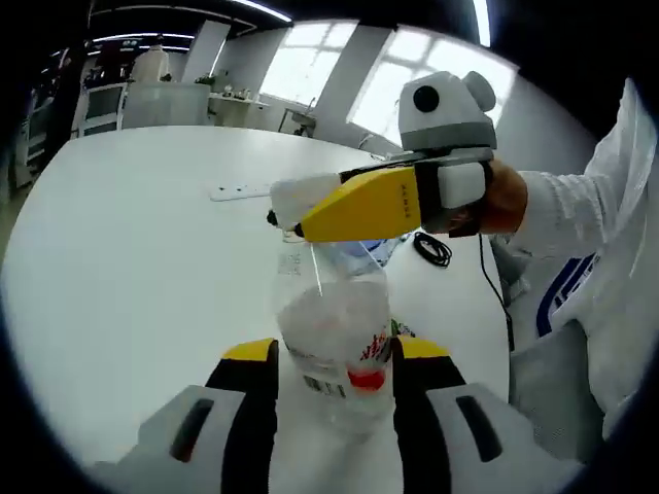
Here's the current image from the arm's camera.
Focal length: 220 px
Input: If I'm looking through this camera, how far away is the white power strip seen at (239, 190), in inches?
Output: 14.3 inches
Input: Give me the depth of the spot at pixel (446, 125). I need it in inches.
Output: 4.8 inches
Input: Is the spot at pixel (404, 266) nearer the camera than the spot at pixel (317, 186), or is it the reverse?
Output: the spot at pixel (317, 186)
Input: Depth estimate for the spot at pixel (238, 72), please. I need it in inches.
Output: 141.7 inches
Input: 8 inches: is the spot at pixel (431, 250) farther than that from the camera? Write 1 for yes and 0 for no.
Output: 1
